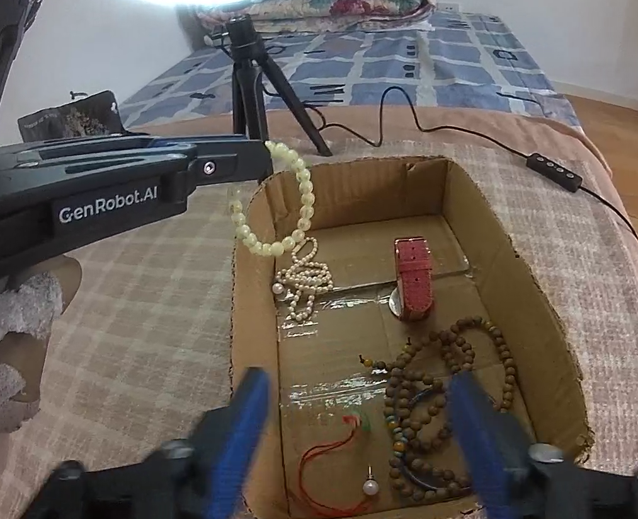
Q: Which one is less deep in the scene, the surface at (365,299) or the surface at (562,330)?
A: surface at (562,330)
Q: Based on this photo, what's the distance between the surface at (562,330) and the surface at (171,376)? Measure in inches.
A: 10.3
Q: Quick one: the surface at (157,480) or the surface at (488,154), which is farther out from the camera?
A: surface at (488,154)
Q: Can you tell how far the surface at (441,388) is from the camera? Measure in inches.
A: 8.8
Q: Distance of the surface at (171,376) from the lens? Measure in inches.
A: 10.5
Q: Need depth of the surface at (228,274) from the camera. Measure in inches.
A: 13.1
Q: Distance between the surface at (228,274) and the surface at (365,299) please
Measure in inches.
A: 4.9
